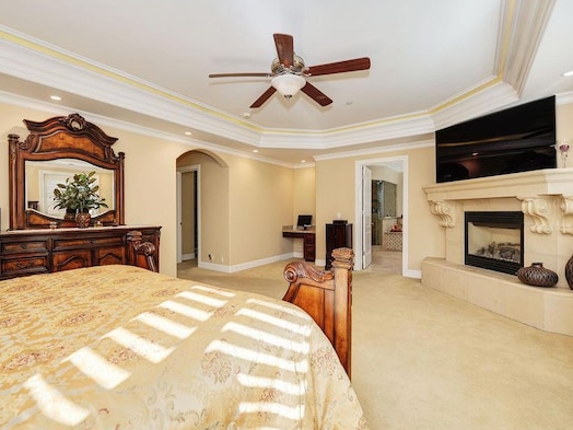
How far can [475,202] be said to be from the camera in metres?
4.38

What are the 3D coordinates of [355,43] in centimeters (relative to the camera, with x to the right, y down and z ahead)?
(61, -155, 270)

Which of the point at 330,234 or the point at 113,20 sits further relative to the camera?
the point at 330,234

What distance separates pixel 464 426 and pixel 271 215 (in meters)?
5.30

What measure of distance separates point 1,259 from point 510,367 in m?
4.29

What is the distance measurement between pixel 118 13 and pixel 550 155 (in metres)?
4.41

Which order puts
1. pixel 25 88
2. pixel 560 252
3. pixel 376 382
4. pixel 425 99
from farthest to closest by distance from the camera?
pixel 425 99 > pixel 560 252 > pixel 25 88 > pixel 376 382

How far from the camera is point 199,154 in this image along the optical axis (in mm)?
6003

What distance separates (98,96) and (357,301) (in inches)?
156

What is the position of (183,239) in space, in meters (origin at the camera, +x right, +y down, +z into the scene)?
(-2.54, 0.59, 6.94)

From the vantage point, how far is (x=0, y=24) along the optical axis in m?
2.21

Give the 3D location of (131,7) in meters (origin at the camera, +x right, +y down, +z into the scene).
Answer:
(-1.17, -1.56, 2.11)

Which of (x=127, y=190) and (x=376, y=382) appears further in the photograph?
(x=127, y=190)

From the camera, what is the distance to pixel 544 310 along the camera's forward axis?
312 centimetres

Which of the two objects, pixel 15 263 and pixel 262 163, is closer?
pixel 15 263

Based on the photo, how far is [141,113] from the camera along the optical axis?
345 cm

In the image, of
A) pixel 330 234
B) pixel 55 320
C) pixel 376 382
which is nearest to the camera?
pixel 55 320

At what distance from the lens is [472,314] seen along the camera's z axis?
11.6ft

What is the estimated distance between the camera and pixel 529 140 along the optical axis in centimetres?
353

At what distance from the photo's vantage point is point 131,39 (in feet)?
8.19

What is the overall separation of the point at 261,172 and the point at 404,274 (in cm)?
346

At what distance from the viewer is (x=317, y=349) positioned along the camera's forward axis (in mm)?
1220

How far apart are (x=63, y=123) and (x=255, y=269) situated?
158 inches
